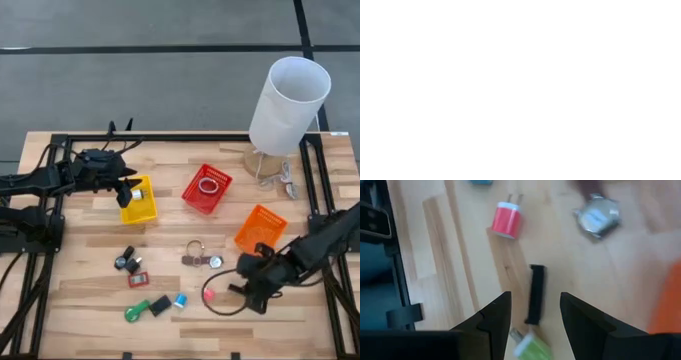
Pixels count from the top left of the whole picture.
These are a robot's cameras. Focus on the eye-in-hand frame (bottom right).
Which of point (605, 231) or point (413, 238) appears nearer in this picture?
point (605, 231)

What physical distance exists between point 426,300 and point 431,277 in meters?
0.034

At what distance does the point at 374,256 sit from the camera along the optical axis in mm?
253

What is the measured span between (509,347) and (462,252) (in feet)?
0.456

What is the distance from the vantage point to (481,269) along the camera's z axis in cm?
21.5

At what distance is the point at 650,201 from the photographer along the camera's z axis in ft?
0.578

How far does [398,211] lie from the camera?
0.251 meters

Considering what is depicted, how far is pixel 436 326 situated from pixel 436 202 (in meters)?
0.178

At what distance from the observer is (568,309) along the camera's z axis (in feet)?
0.298

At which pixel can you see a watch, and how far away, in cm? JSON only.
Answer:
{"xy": [596, 216], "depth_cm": 17.3}

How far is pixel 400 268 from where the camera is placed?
24.4cm

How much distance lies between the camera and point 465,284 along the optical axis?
0.219 meters

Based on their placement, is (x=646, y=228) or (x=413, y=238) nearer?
(x=646, y=228)

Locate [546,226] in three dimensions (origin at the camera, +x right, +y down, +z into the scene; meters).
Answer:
(0.033, -0.054, 0.199)

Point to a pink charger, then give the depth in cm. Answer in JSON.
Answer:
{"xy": [506, 220], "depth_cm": 17.9}

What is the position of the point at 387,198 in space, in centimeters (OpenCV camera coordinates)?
(-20.9, -11.5, 25.6)

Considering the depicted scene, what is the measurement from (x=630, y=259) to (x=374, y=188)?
1.250 feet

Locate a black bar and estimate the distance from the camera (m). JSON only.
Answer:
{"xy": [535, 292], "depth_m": 0.194}

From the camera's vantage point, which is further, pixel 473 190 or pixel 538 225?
pixel 473 190

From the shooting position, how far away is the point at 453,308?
221 millimetres
